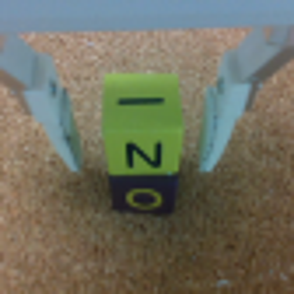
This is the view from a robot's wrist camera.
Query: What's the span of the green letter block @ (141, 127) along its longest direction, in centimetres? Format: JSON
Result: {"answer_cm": 4.5}
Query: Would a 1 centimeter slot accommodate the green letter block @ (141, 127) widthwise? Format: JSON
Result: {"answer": false}
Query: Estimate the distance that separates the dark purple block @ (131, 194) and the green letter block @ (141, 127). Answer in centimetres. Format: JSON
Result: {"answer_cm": 4.9}
